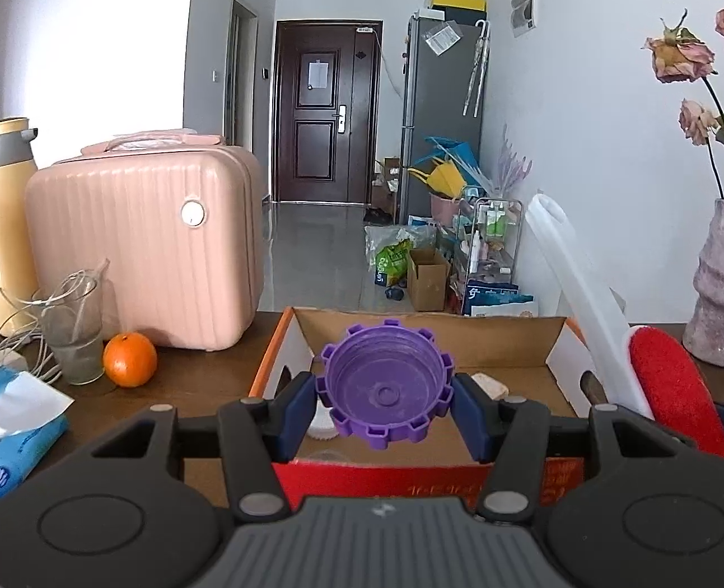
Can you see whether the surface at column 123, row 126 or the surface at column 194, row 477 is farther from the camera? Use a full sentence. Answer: From the camera's viewpoint, the farther of the surface at column 123, row 126 and the surface at column 194, row 477 is the surface at column 123, row 126.
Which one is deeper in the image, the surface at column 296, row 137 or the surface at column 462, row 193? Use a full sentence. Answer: Of the surface at column 462, row 193 and the surface at column 296, row 137, the camera is farther from the surface at column 296, row 137.
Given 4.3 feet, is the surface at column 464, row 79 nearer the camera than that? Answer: no
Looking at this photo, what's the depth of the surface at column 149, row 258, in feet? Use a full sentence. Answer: Measured from the camera, the surface at column 149, row 258 is 1.4 feet away.
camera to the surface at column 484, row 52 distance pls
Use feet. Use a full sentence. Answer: From the look of it, the surface at column 484, row 52 is 8.2 feet from the camera.
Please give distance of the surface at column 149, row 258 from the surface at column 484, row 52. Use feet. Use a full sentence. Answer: As the crow flies, the surface at column 149, row 258 to the surface at column 484, row 52 is 9.4 feet.
